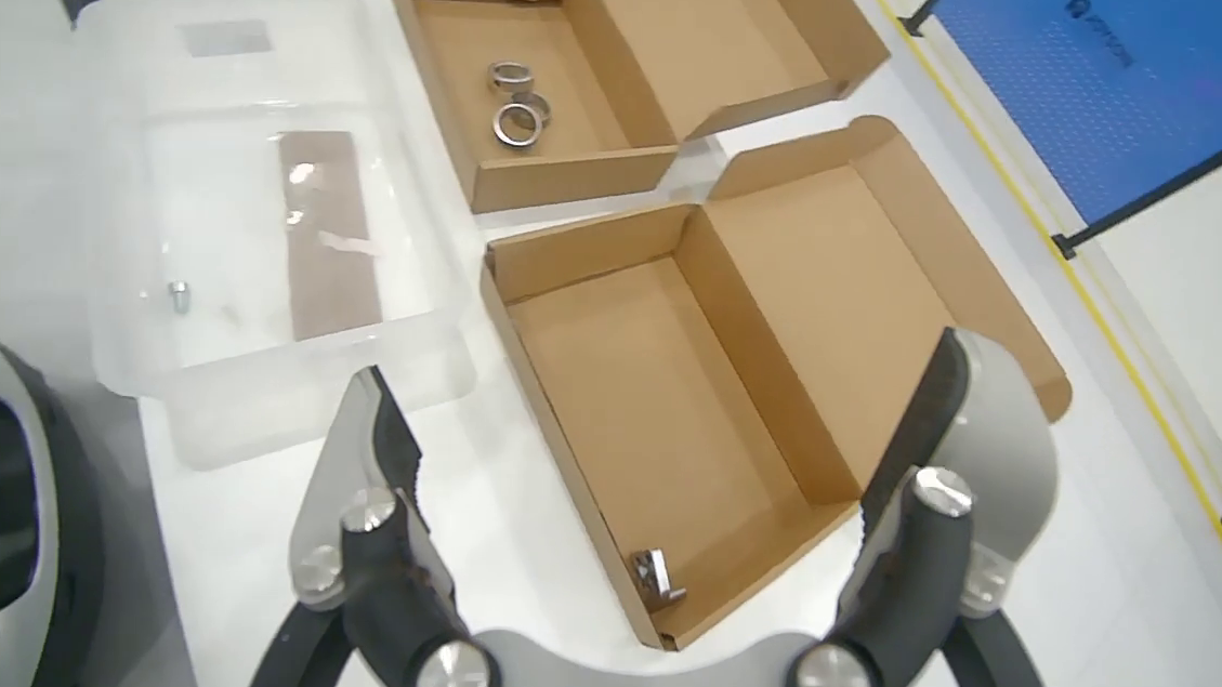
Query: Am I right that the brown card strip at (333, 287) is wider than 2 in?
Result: yes
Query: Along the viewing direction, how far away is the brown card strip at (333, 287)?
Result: 15.9 in
